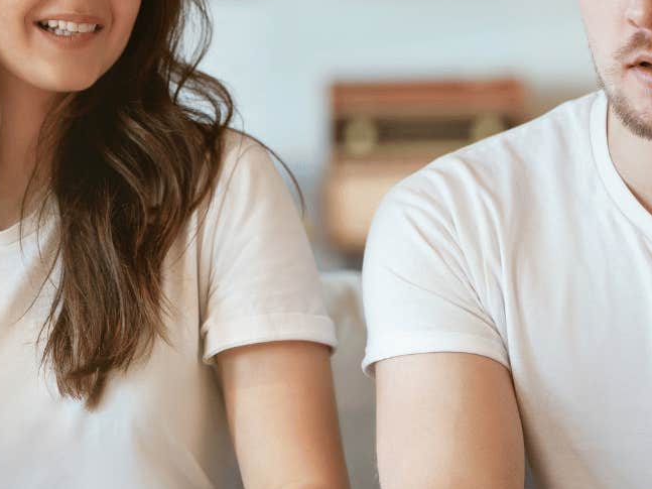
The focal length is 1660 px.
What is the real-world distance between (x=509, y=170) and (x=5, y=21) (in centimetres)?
48

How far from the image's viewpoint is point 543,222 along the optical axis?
56.9 inches

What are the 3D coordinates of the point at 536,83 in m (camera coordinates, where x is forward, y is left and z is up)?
(5.51, -0.70, 0.53)

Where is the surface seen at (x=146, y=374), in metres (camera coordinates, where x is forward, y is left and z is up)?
(1.48, 0.16, -0.12)

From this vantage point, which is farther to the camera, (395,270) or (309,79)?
(309,79)

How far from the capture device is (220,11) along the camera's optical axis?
554 cm

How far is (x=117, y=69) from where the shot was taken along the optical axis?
1.64 m

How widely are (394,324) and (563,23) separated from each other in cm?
423

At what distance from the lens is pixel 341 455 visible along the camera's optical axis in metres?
1.50

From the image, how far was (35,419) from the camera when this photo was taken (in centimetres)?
148

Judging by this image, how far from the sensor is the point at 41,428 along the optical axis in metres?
1.47

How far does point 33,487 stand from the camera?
4.82 feet

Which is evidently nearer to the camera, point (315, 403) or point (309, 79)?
point (315, 403)

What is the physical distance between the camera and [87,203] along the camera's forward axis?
5.12ft

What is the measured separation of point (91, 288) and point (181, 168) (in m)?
0.15

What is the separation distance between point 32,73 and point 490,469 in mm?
559

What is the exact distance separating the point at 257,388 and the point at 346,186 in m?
3.73

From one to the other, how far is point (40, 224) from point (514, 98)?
387cm

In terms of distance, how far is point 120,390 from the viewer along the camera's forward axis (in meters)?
1.48

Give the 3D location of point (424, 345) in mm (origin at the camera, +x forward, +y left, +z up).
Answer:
(1383, -83, -84)
